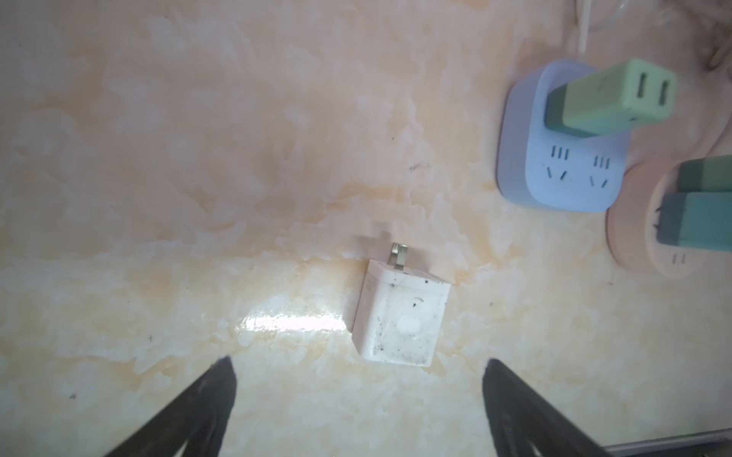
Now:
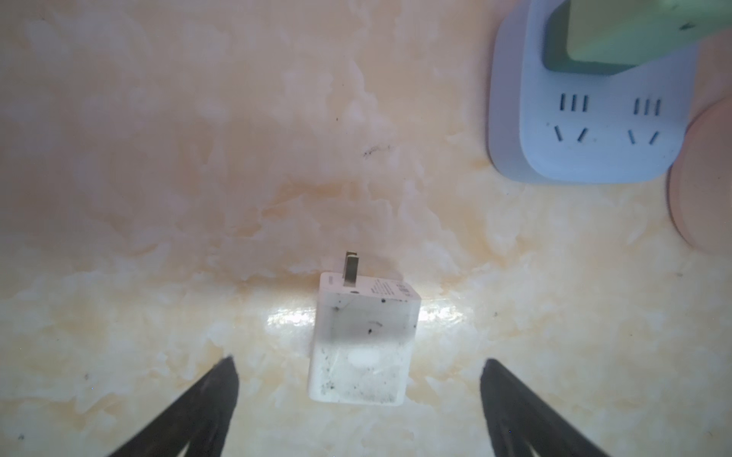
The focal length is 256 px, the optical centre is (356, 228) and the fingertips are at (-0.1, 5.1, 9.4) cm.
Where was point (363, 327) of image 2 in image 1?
[410, 301]
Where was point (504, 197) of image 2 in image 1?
[504, 214]
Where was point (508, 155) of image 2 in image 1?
[512, 183]
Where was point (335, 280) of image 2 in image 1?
[384, 265]
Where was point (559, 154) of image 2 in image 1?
[549, 186]
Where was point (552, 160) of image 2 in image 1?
[544, 190]
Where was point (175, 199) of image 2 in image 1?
[257, 185]
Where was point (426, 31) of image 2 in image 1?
[462, 84]
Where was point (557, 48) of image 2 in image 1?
[556, 115]
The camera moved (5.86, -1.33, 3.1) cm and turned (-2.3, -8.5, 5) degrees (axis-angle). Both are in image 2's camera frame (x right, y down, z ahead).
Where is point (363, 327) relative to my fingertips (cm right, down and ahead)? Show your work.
In image 1: (410, 301)
Lens distortion: small
Corrected for the turn = (410, 301) rotated by (2.3, 8.5, -5) degrees = (456, 286)
Shift in x = 456 - 363 = 93 px
Pixels from centre = 456 - 356 = 100 px
Depth = (focal length × move right - pixels from centre × move ahead) / shift = (256 × 5.86 - 100 × 3.1) / 93 = (1500.16 - 310) / 93 = 1190.16 / 93 = 12.8 cm
Right of the camera ≈ 0.4 cm
Down from the camera ≈ 4.6 cm
Offset = (right, down, depth) - fingertips = (0.4, 4.6, 12.8) - (-0.1, 5.1, 9.4) = (0.5, -0.5, 3.4) cm
Would closing now pinch that exact spot? no
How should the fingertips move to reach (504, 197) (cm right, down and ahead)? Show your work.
In image 1: (504, 214)
Lens distortion: small
Corrected for the turn = (504, 214) rotated by (2.3, 8.5, -5) degrees = (558, 186)
Shift in x = 558 - 504 = 54 px
Pixels from centre = 558 - 356 = 202 px
Depth = (focal length × move right - pixels from centre × move ahead) / shift = (256 × 5.86 - 202 × 3.1) / 54 = (1500.16 - 626.2) / 54 = 873.96 / 54 = 16.2 cm
Right of the camera = (x - centre x) × depth / focal length = (504 - 356) × 16.2 / 256 = 9.4 cm
Down from the camera = (y - centre y) × depth / focal length = (197 - 228) × 16.2 / 256 = -2.0 cm
Offset = (right, down, depth) - fingertips = (9.4, -2.0, 16.2) - (-0.1, 5.1, 9.4) = (9.5, -7.1, 6.8) cm
Would closing now pinch that exact spot? no
